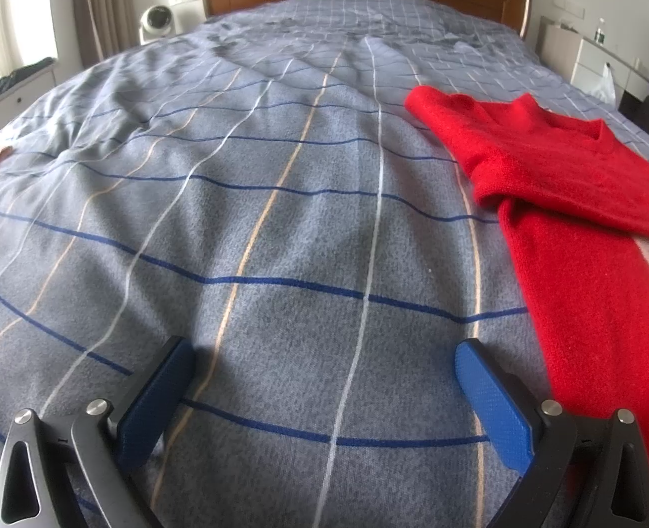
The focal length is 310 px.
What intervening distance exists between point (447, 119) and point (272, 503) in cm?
21.1

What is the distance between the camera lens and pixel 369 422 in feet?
0.251

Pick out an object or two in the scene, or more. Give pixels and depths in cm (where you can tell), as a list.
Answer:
- red sweater [592,243]
- bed [247,233]: 11.7 cm

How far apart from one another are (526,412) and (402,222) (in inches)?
3.45

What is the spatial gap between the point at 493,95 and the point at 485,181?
10.08 inches

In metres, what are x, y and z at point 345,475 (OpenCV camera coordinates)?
(0.005, 0.055, 0.066)

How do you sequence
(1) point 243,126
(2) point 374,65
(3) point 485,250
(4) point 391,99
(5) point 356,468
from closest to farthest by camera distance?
1. (5) point 356,468
2. (3) point 485,250
3. (1) point 243,126
4. (4) point 391,99
5. (2) point 374,65

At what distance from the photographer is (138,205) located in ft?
0.423

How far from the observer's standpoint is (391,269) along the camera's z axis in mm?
107

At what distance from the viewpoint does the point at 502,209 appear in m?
0.127

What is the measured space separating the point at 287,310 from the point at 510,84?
50.9cm

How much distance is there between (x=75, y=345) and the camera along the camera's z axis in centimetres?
7.8

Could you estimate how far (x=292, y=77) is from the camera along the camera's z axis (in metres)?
0.254

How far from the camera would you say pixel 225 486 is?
6.4cm

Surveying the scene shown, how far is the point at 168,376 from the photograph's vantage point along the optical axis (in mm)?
76

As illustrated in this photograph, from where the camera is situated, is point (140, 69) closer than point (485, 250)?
No

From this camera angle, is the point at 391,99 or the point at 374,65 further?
the point at 374,65

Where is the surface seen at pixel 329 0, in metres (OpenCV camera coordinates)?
(0.019, -1.098, 0.944)
